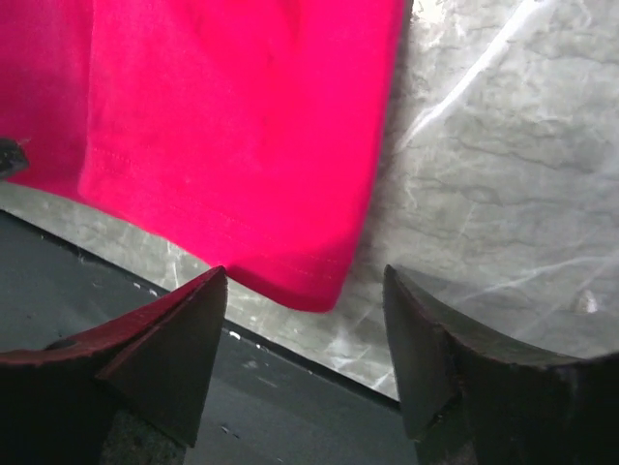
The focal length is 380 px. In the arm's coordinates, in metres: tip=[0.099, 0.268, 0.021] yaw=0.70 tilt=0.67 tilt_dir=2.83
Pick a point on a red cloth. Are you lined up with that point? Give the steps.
Red cloth: pixel (218, 123)
Spot straight below the gripper: (303, 277)
Offset right in the picture ≈ -0.032 m
Offset up in the picture ≈ 0.058 m
Picture right, in the arm's axes = (cos(yaw), sin(yaw)) = (cos(0.70), sin(0.70)) = (0.765, 0.644)
Picture up, in the arm's axes = (-sin(yaw), cos(yaw)) = (-0.644, 0.765)
Move = offset right * picture right + offset up * picture up = -0.032 * (0.765, 0.644) + 0.058 * (-0.644, 0.765) = (-0.062, 0.024) m
New position = tip + move = (0.099, 0.268) + (-0.062, 0.024) = (0.037, 0.292) m
Distance to move = sqrt((-0.062)^2 + 0.024^2) = 0.066 m
Lined up (within 0.02 m)? 0.066 >= 0.02, so no
